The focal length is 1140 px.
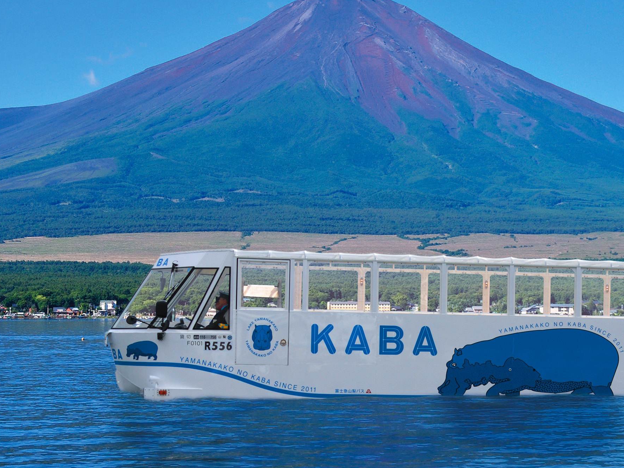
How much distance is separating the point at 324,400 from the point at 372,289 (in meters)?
2.72

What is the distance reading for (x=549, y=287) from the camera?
26.7 meters

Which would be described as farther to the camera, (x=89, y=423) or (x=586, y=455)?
(x=89, y=423)

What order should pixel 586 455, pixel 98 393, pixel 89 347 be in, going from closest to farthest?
pixel 586 455
pixel 98 393
pixel 89 347

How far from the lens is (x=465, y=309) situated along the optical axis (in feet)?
85.9

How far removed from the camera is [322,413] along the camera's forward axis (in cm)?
2452

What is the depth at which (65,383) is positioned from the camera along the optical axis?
36.2 meters

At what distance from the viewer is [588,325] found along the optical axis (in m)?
26.6

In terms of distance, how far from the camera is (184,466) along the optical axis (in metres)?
18.4

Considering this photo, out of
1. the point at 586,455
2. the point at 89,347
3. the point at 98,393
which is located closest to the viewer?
the point at 586,455

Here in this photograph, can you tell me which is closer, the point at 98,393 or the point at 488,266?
the point at 488,266

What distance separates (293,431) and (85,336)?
58.3m

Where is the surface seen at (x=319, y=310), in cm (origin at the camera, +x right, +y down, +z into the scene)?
(16, 168, 2512)

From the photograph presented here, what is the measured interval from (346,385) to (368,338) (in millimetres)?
1149

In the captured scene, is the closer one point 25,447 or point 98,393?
point 25,447

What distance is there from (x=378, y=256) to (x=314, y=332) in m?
2.20

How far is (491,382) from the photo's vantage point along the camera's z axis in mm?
26223

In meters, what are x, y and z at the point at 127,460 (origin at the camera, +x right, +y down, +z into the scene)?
(-3.06, 3.77, 19.15)

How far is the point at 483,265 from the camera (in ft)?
86.6

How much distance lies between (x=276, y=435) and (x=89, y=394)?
11.8 meters

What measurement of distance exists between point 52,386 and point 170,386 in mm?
12036

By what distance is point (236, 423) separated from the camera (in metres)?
22.9

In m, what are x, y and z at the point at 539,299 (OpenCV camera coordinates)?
(5.37, 1.55, 26.72)
